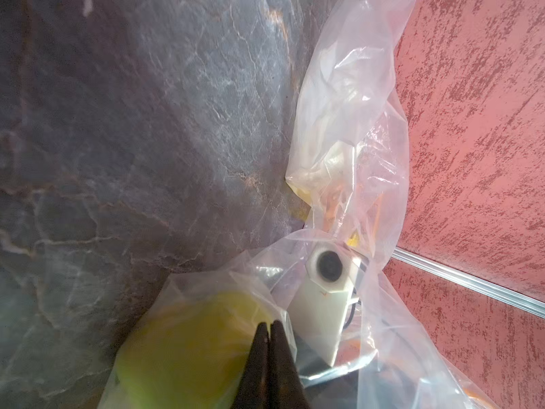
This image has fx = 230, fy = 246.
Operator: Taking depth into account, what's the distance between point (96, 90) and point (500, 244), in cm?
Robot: They're about 89.5 cm apart.
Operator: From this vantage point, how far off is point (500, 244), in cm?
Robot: It's about 63.7 cm away.
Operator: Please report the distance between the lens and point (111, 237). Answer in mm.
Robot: Point (111, 237) sits about 101 mm away.
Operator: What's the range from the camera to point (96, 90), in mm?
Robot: Point (96, 90) sits about 79 mm away.
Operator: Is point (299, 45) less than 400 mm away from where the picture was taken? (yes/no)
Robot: Yes
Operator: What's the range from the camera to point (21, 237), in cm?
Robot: Looks like 7.3 cm.
